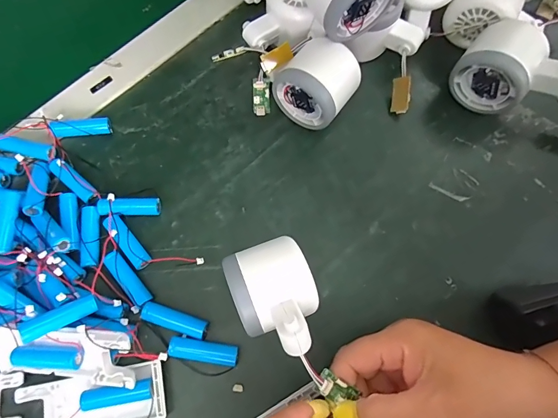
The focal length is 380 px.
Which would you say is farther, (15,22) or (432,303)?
(15,22)

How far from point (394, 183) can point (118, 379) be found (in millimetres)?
264

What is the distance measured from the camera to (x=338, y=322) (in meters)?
0.29

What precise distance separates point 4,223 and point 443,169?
0.36m

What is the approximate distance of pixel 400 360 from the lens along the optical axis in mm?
234

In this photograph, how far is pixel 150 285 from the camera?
0.30m

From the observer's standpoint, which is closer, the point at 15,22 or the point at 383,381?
the point at 383,381

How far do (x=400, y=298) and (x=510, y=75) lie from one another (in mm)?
195

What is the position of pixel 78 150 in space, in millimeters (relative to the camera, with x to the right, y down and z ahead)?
(-183, -54, 333)

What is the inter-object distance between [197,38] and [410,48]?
0.664 feet

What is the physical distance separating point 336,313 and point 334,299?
0.01 m

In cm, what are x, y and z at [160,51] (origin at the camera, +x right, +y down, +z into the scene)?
(-11.7, -15.6, 36.6)

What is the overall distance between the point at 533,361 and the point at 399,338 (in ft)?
0.24

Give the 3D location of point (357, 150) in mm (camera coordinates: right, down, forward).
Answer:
(69, -52, 338)

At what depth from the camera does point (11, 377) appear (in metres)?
0.26

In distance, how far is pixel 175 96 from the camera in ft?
1.16

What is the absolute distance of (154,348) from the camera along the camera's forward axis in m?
0.28

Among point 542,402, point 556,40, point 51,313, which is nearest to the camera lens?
point 542,402

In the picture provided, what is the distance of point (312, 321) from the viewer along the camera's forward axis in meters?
0.29

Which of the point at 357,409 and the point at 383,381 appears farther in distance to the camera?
the point at 383,381

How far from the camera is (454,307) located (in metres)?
0.30

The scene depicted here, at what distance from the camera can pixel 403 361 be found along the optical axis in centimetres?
23.3

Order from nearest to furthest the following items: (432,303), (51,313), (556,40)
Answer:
(51,313) < (432,303) < (556,40)
